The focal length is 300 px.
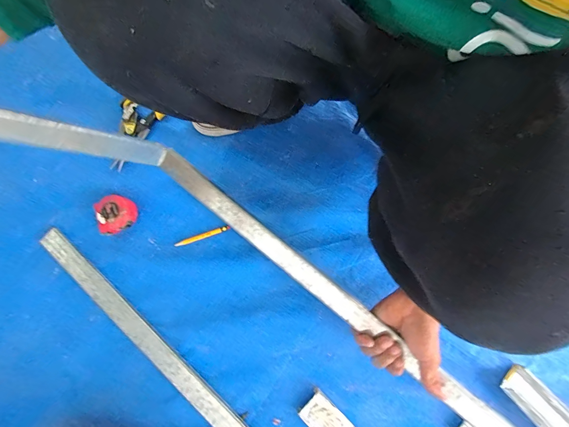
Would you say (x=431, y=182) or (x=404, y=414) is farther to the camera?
(x=404, y=414)

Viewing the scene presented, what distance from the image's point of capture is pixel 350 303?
45.1 cm

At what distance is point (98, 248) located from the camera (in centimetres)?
55.9

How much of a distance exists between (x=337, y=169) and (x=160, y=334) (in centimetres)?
43.4

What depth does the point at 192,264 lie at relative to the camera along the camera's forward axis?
0.55 metres

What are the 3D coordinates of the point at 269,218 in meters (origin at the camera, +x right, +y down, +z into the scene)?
(-0.028, 0.009, 0.561)

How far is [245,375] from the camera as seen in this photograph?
1.687 ft

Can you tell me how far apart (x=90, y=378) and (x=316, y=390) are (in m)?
0.39

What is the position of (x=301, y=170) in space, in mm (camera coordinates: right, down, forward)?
(32, -83, 579)

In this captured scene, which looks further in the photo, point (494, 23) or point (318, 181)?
point (318, 181)

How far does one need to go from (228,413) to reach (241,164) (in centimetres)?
43.1

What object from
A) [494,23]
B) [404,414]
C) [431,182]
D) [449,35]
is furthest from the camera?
[404,414]

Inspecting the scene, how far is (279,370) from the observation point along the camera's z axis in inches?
20.31

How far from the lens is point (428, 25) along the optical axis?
249 mm

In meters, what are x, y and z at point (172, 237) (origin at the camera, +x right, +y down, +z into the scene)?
(-0.209, 0.045, 0.566)

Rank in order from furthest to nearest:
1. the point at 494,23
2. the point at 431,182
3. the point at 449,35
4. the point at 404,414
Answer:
the point at 404,414
the point at 431,182
the point at 449,35
the point at 494,23

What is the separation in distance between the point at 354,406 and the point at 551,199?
1.444 ft

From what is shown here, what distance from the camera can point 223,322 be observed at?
531 millimetres

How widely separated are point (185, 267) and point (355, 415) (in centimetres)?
38.5

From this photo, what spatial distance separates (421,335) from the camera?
1.305 feet

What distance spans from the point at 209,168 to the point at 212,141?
0.06 metres

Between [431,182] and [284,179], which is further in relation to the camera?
[284,179]

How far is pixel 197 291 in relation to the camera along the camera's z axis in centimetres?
54.2
